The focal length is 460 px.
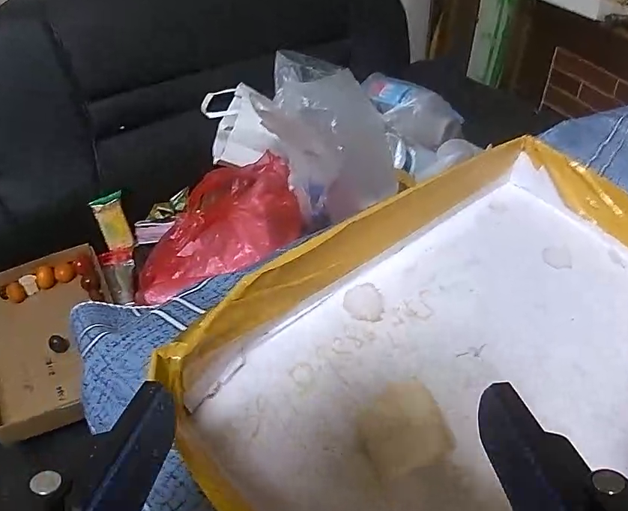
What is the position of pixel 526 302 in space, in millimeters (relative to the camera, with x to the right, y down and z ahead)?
(121, 27, 243)

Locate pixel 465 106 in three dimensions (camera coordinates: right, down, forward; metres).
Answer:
(0.364, -0.360, 1.037)

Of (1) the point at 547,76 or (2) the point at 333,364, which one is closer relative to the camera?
(2) the point at 333,364

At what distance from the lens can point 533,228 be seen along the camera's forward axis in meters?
0.296

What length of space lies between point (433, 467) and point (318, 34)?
985 millimetres

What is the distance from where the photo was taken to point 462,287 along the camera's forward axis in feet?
0.806

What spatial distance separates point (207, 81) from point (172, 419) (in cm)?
82.5

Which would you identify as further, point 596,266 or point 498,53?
point 498,53

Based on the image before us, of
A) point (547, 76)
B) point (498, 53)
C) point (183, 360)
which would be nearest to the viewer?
point (183, 360)

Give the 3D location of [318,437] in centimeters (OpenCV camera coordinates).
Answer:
(0.1, 7.1, 17.3)

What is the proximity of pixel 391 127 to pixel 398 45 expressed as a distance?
1.422 ft

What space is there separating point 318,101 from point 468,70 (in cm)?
101.2

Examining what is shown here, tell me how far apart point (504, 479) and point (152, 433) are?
0.079 meters

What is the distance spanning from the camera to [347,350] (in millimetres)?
206

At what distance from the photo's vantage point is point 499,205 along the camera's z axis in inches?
12.22

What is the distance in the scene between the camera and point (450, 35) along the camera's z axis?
4.115 feet

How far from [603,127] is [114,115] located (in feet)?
2.475

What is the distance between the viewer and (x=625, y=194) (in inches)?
10.97

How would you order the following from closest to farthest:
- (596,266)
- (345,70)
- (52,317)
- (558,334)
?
(558,334)
(596,266)
(52,317)
(345,70)

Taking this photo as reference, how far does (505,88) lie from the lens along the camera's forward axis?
1.165 metres

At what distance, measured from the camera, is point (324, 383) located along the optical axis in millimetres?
191

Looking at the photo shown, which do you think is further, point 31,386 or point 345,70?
point 345,70

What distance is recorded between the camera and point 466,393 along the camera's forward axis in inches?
7.66
